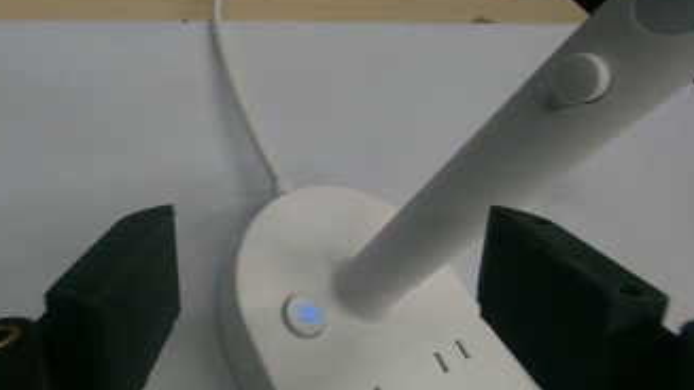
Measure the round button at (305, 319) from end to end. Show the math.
Real size ≈ 1.5 cm
Opposite edges: (297, 294), (311, 336)
Size in the image = sqrt((311 - 297)^2 + (336 - 294)^2) = 44 px
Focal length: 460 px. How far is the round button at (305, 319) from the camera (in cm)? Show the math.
Distance = focal length * real size / size in the image = 460 * 1.5 / 44 = 15.7 cm
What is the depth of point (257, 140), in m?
0.23
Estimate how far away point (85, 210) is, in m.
0.19
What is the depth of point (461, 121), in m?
0.32
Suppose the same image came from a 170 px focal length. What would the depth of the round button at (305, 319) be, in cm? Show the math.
Distance = focal length * real size / size in the image = 170 * 1.5 / 44 = 5.8 cm
